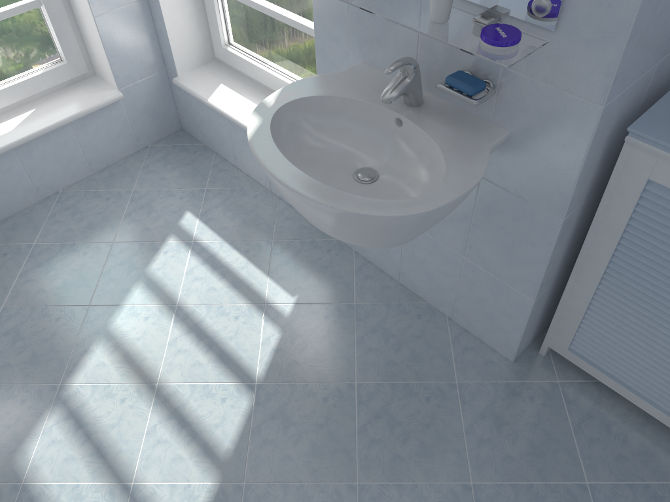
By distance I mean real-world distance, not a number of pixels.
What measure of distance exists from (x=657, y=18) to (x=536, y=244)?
62 centimetres

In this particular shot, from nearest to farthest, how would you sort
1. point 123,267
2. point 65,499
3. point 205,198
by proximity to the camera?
1. point 65,499
2. point 123,267
3. point 205,198

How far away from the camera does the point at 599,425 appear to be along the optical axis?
180 cm

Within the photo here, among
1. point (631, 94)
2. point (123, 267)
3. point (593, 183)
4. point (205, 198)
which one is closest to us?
point (631, 94)

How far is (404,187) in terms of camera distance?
150 cm

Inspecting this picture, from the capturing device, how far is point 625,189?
4.62ft

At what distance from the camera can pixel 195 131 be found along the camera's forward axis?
285 cm

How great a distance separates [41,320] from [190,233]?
65 cm

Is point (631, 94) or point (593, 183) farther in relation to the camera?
point (593, 183)

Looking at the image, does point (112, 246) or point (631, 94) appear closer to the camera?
point (631, 94)

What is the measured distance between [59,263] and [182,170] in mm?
696

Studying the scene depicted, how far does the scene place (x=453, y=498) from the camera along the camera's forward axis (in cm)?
166

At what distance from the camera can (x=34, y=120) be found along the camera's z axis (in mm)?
2452

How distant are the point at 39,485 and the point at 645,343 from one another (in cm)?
181

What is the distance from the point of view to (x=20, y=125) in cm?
243

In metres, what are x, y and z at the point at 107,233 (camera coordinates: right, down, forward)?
(-0.96, -0.07, 2.45)

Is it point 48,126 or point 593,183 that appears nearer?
point 593,183

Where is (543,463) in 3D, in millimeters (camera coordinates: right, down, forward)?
(619, 631, 1725)

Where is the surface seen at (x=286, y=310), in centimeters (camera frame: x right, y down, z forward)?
(-18, 22, 214)

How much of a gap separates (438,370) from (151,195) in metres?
1.50

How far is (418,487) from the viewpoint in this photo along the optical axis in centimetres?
169

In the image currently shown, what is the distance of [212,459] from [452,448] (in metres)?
0.73

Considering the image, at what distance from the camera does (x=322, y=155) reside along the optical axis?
1.61 metres
